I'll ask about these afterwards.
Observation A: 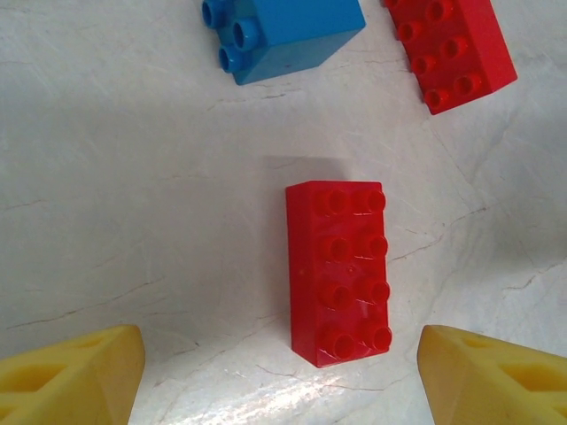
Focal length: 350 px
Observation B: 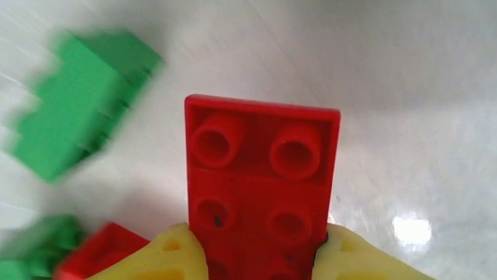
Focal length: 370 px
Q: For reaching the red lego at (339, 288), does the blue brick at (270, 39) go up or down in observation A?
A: down
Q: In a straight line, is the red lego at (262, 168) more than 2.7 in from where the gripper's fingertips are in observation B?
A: no
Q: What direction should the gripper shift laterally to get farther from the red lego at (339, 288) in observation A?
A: left
